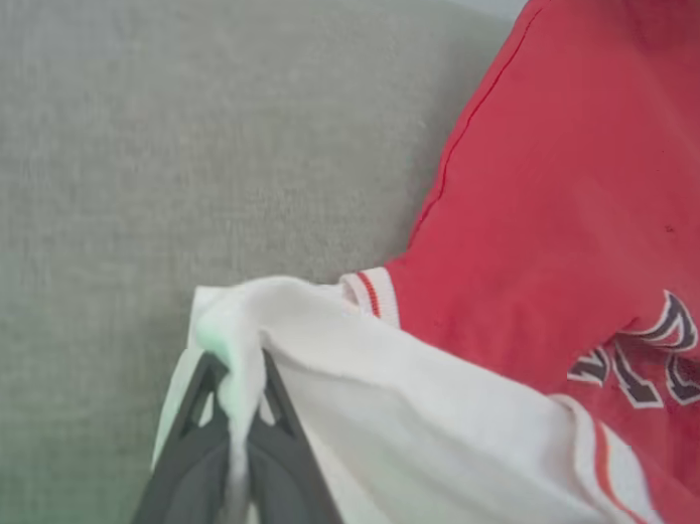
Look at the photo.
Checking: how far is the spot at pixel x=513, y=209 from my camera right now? about 8.1 inches
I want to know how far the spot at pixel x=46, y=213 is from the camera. about 5.2 inches
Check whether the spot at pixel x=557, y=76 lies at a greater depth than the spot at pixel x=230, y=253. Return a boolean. true
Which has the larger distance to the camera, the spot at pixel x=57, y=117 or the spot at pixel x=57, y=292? the spot at pixel x=57, y=117
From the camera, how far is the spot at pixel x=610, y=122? about 10.4 inches
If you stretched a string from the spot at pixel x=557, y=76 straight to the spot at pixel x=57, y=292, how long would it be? about 9.8 inches
